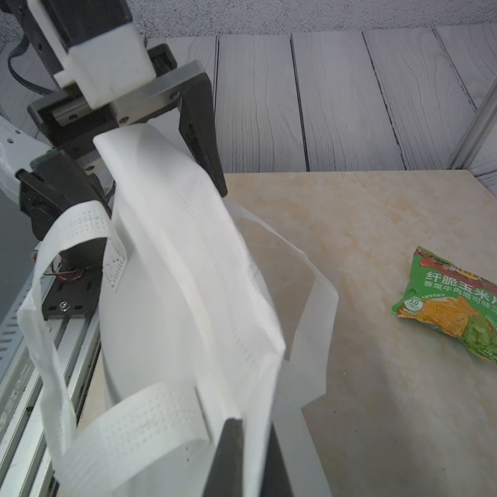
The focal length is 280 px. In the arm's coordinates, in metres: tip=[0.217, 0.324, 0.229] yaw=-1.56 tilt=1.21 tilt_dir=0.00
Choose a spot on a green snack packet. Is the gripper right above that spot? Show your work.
Green snack packet: at (455, 305)
Spot straight below the gripper: (239, 424)
Gap right in the picture: about 0.265 m
Gap up in the picture: about 0.169 m
Picture right, in the arm's axes = (cos(yaw), sin(yaw)) = (cos(-1.56), sin(-1.56)) = (0.011, -1.000)
Picture up, in the arm's axes = (-sin(yaw), cos(yaw)) = (1.000, 0.011)
Move = gap right * picture right + gap up * picture up = 0.265 * (0.011, -1.000) + 0.169 * (1.000, 0.011) = (0.172, -0.263) m
New position = tip + move = (0.217, 0.324) + (0.172, -0.263) = (0.389, 0.061) m
Length of the move = sqrt(0.172^2 + (-0.263)^2) = 0.314 m
Lined up (within 0.02 m)? 0.314 >= 0.02, so no
